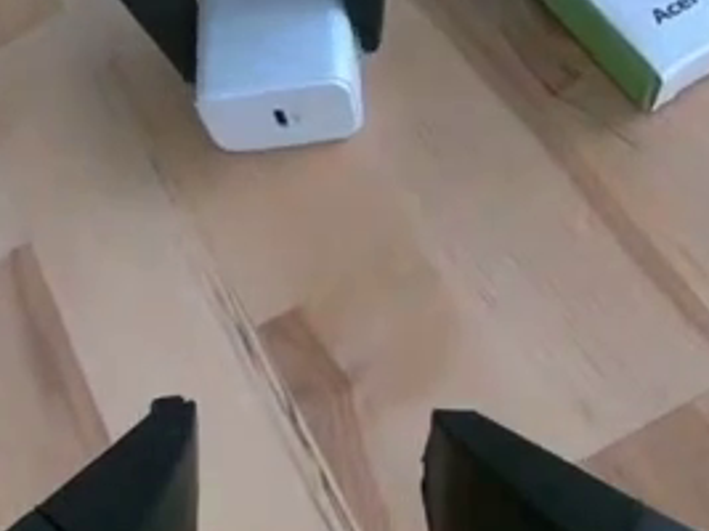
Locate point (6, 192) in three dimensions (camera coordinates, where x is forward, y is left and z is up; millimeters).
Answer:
(235, 99, 21)

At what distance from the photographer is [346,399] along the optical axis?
0.199m

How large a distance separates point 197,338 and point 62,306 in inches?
1.55

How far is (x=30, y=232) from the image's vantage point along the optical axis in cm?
22.9

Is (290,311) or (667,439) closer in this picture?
(667,439)

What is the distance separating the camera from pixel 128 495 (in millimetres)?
76

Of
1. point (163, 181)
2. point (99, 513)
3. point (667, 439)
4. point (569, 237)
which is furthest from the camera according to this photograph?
point (163, 181)

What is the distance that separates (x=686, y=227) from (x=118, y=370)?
136mm

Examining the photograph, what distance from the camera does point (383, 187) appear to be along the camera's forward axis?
218 millimetres

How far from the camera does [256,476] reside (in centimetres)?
19.4

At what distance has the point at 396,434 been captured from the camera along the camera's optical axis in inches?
7.64

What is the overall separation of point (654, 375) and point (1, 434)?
0.153 meters

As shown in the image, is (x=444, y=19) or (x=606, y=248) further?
(x=444, y=19)

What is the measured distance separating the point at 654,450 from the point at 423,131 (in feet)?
0.301

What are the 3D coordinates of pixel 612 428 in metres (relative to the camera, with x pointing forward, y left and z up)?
(0.188, -0.053, -0.034)

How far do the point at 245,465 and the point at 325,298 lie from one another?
0.144 ft

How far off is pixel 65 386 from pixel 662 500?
0.451 feet

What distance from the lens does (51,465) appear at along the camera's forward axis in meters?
0.202

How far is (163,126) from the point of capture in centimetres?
23.6

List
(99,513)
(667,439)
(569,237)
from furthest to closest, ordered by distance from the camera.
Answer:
1. (569,237)
2. (667,439)
3. (99,513)

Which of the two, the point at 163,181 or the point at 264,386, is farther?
the point at 163,181

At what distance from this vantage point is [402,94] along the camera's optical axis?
0.747ft

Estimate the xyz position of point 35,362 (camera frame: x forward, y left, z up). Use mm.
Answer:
(213, 82, -25)
